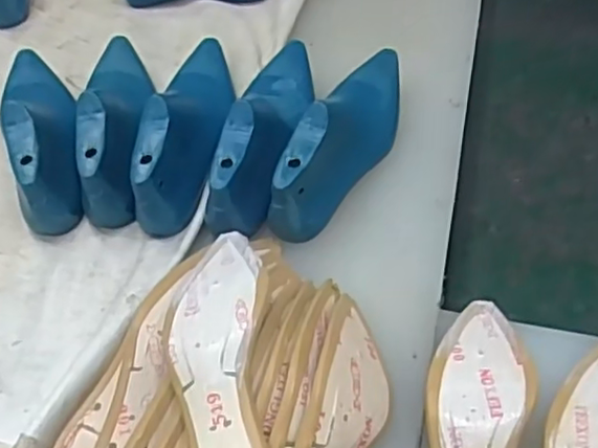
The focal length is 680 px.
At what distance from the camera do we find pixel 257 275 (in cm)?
50.0

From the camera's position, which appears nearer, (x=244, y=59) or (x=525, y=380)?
(x=525, y=380)

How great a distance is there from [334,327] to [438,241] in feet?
0.536

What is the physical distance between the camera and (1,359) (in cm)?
55.2

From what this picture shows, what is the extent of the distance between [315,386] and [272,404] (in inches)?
1.20

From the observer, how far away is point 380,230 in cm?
62.4

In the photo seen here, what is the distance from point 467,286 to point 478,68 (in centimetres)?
33.6

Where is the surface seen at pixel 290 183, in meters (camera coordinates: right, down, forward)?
(-0.007, -0.034, 0.578)

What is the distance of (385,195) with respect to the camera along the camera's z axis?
0.646 meters

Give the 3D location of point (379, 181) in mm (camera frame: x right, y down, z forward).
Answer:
(78, -41, 656)

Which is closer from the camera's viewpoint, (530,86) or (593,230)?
(593,230)

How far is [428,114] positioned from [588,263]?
0.726ft

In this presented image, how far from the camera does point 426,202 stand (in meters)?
0.637

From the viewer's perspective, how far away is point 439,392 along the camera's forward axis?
1.570 ft

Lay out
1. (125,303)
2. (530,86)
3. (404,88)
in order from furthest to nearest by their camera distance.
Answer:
(530,86) > (404,88) > (125,303)

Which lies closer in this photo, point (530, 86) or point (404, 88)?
point (404, 88)

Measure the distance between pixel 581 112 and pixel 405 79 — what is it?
0.726 ft

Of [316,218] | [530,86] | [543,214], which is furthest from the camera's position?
[530,86]

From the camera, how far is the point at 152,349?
50.0 cm

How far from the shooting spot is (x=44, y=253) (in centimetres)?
62.7

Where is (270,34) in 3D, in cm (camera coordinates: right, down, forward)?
(-3.4, -23.0, 82.0)

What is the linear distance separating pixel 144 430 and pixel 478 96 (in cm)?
56.5

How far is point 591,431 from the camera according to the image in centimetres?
45.5
